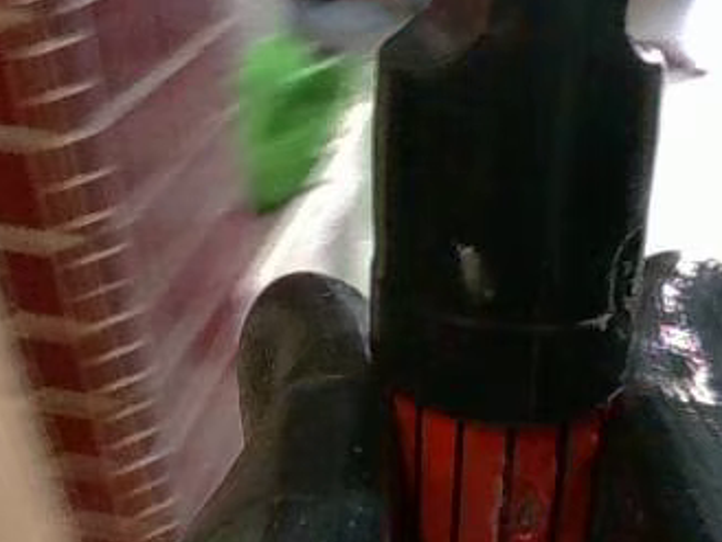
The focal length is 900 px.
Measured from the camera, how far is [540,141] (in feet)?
0.206

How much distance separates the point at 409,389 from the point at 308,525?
17 millimetres

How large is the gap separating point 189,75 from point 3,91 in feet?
0.403

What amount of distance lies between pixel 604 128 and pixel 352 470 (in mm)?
32

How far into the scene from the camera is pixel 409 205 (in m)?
0.068

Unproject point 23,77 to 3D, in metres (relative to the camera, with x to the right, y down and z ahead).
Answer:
(-0.136, -0.077, 0.370)

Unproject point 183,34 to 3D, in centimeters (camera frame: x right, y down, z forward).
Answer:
(-9.1, -12.1, 46.6)

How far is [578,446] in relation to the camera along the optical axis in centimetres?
7.5

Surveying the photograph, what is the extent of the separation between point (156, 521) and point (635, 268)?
0.518 m

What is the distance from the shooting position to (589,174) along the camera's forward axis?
0.210ft

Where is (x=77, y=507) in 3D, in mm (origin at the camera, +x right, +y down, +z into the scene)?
(-172, 144, 546)

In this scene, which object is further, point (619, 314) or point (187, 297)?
point (187, 297)

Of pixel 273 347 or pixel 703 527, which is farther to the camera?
pixel 273 347

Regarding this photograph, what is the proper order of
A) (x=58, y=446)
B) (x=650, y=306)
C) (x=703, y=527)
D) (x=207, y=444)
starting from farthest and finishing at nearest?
(x=207, y=444) → (x=58, y=446) → (x=650, y=306) → (x=703, y=527)

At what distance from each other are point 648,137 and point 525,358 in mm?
19

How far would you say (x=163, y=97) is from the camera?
17.98 inches

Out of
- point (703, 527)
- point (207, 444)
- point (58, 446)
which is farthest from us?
point (207, 444)

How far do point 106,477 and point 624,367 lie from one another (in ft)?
1.596

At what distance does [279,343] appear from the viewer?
0.091 m

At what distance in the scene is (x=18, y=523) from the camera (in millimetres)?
584

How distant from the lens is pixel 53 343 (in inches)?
18.17

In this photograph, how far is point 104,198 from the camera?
41.3cm

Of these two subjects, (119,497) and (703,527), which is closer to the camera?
(703,527)
